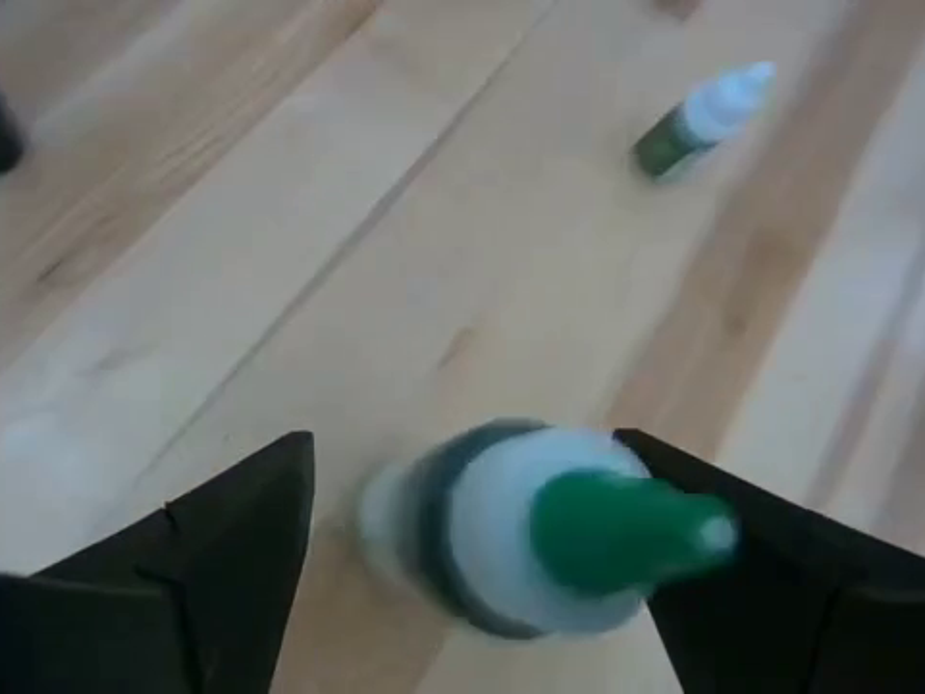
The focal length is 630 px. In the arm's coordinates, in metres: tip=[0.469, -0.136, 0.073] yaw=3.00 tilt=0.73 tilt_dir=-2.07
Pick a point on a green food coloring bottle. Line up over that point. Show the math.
Green food coloring bottle: at (554, 531)
Where the gripper would land: (468, 462)
Gap right in the picture ≈ -0.002 m
Gap up in the picture ≈ -0.013 m
Picture right, in the arm's axes = (cos(yaw), sin(yaw)) = (cos(3.00), sin(3.00)) = (-0.990, 0.141)
Picture up, in the arm's axes = (-sin(yaw), cos(yaw)) = (-0.141, -0.990)
Move = gap right · picture right + gap up · picture up = -0.002 · (-0.990, 0.141) + (-0.013) · (-0.141, -0.990) = (0.004, 0.013) m
Goal = tip + move = (0.469, -0.136) + (0.004, 0.013) = (0.473, -0.123) m
Length of the move = √(0.004² + 0.013²) = 0.014 m
Already lined up (within 0.02 m)? 0.014 < 0.02, so yes
